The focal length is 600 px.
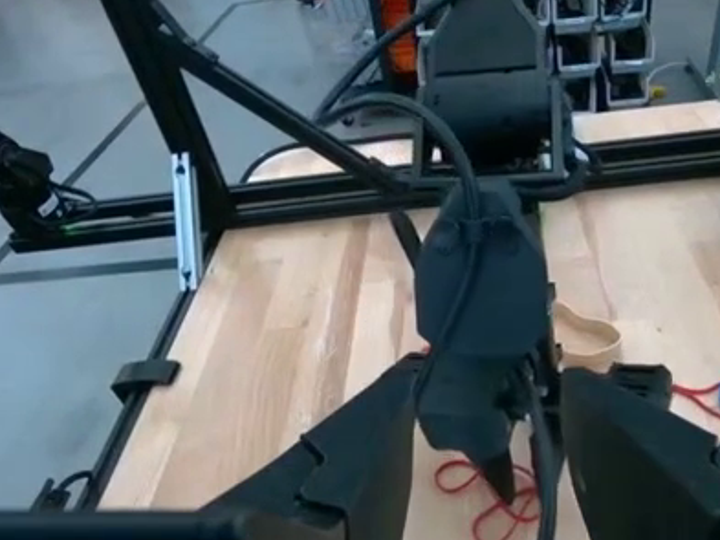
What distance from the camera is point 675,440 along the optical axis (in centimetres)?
6.9

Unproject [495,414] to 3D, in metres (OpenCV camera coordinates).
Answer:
(0.068, 0.072, 0.287)

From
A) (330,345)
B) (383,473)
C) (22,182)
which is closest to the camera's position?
(383,473)

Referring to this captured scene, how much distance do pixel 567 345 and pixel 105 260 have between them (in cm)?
216.1

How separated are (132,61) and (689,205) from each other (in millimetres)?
588

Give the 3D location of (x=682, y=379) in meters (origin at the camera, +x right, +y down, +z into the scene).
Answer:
(0.252, 0.086, 0.434)

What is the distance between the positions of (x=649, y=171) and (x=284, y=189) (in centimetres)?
43.4

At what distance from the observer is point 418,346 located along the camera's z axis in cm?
52.7

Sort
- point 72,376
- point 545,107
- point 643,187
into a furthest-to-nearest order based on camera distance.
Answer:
1. point 72,376
2. point 643,187
3. point 545,107

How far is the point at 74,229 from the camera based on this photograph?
2.580ft

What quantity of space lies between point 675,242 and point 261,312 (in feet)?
1.385

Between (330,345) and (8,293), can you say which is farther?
(8,293)

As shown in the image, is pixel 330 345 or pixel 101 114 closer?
pixel 330 345

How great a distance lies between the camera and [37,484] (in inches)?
61.45

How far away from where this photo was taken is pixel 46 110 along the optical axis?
3573 mm

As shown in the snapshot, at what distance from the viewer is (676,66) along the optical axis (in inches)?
100.16

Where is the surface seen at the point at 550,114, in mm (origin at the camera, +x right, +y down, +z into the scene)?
(100, -81, 301)

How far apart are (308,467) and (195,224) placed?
0.643 m

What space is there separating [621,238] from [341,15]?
2.468 metres

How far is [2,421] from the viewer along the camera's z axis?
1764mm

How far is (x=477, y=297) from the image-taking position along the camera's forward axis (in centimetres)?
26.1

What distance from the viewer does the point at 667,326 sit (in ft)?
1.571
